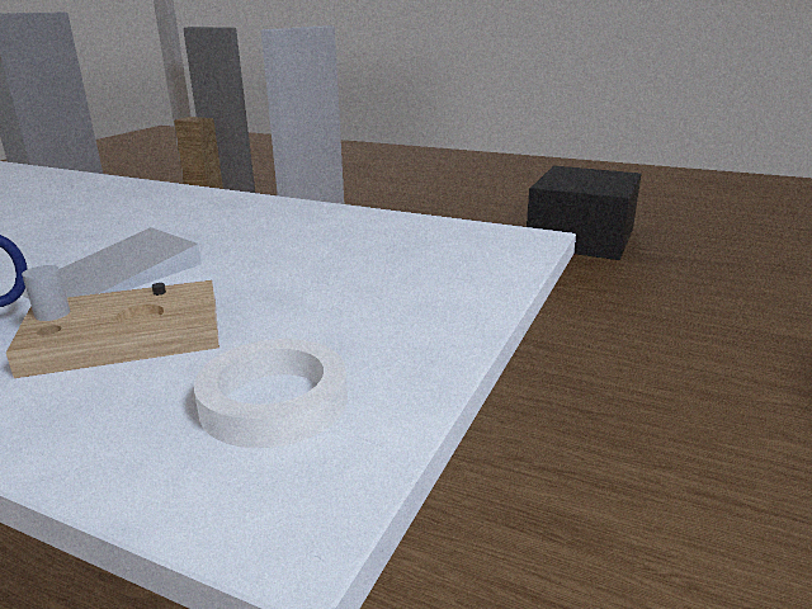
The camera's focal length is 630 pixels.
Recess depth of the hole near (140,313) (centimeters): 0.9 centimetres
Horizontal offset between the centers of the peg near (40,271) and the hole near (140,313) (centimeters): 7.8 centimetres
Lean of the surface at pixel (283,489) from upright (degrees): 90 deg
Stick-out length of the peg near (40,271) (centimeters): 4.0 centimetres
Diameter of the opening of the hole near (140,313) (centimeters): 3.9 centimetres
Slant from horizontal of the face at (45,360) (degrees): 90 deg
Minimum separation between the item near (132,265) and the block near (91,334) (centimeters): 1.8 centimetres
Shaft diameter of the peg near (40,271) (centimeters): 2.8 centimetres
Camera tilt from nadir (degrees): 65 deg
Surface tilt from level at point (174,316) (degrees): 0 deg
